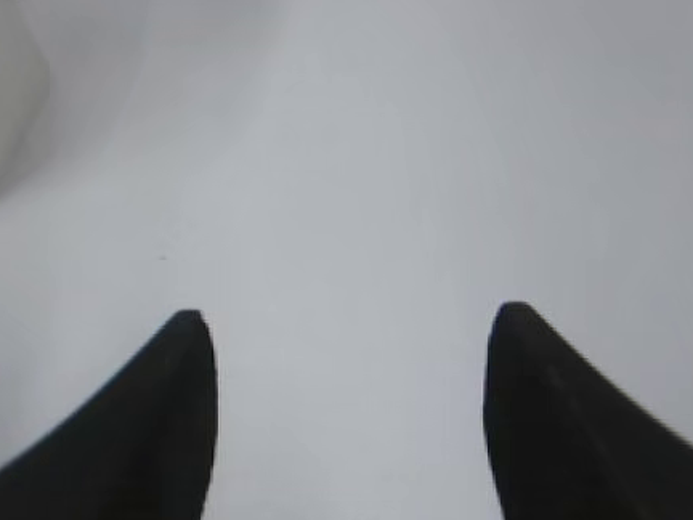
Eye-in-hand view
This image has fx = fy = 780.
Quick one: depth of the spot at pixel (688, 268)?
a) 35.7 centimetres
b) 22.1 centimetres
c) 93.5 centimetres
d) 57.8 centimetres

a

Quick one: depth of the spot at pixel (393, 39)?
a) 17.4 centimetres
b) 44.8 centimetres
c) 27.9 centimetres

b

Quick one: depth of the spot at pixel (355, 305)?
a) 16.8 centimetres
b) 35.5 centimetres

b

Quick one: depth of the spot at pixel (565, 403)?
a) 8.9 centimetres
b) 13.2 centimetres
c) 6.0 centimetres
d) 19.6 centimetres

a

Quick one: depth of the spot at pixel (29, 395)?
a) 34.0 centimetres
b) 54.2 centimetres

a

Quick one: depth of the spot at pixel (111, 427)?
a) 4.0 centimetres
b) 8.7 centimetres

b

